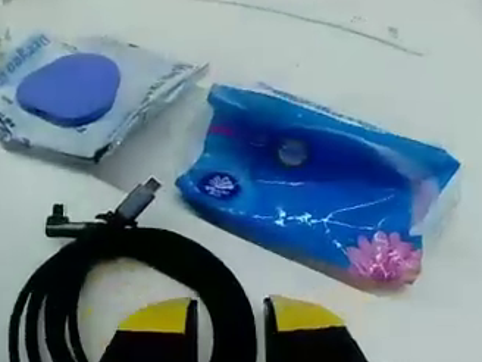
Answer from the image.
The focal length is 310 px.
The breadth of the bright blue tissue pack at pixel 326,189 is about 7.4 cm.
The distance from the camera to the bright blue tissue pack at pixel 326,189 is 15.1 cm.
